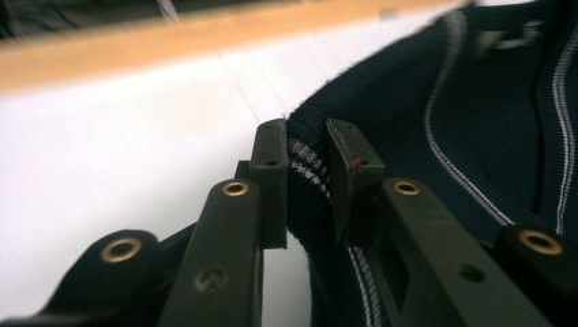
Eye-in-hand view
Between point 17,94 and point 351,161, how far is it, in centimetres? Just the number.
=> 30.3
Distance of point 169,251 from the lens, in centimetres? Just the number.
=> 6.9
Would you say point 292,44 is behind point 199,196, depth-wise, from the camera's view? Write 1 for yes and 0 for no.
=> 1
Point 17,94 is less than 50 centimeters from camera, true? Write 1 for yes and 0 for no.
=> 1
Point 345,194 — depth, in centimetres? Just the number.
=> 9.0
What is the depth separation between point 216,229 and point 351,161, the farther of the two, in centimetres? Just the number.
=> 2.6
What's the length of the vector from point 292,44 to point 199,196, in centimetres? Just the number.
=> 21.0
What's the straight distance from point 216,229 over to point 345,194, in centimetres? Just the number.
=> 4.2
